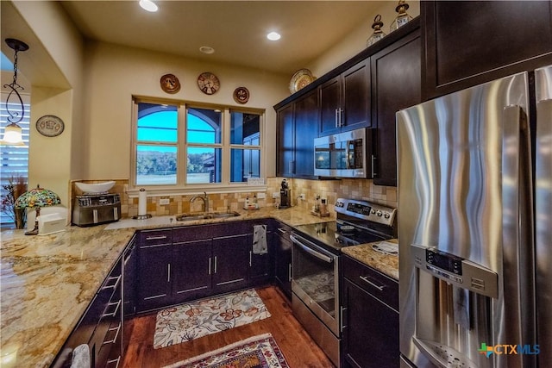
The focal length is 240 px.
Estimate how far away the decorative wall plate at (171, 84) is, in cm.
298.4
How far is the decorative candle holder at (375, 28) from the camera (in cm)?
198.4
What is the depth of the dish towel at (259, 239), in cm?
279.9
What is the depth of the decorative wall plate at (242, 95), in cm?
337.3
